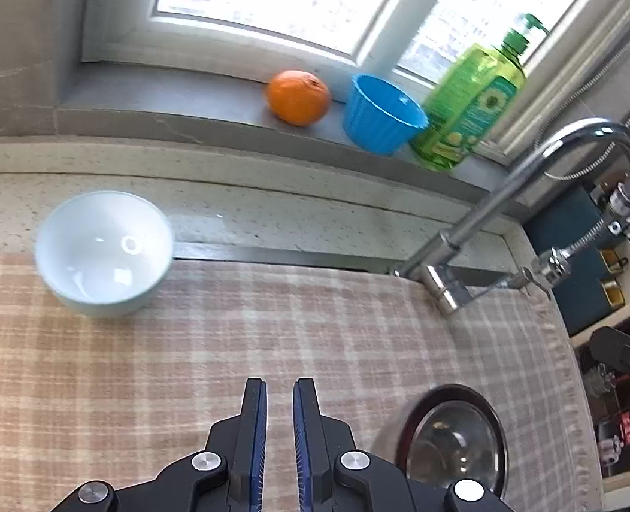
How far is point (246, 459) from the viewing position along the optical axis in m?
0.07

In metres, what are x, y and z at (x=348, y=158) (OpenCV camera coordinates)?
(0.046, -0.128, 0.472)

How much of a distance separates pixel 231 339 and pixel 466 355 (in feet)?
0.95

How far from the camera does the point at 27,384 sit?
202 mm

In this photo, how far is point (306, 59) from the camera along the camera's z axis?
0.46 meters

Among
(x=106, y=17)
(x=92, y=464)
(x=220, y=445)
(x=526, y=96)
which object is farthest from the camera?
(x=526, y=96)

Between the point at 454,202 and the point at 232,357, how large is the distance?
45.6 cm

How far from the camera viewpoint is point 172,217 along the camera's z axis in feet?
1.26

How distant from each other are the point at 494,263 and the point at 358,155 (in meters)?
0.34

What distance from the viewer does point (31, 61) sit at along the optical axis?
0.24m

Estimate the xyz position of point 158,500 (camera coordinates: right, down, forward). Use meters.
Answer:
(-0.031, 0.049, 0.057)

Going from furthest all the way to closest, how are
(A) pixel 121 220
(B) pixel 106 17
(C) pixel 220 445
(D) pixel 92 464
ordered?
(B) pixel 106 17, (A) pixel 121 220, (D) pixel 92 464, (C) pixel 220 445

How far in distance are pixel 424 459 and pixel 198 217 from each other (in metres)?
0.34

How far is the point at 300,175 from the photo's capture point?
1.517 feet

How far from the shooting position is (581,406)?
1.598ft

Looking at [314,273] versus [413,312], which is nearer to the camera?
[314,273]

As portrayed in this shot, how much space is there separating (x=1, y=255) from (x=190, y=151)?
0.23m

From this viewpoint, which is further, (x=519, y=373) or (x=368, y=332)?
(x=519, y=373)

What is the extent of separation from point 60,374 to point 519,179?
43.9 cm

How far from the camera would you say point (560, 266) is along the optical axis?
43.0 cm

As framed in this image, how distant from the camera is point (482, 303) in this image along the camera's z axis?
49.3cm

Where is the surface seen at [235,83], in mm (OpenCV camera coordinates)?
(-98, -229, 439)
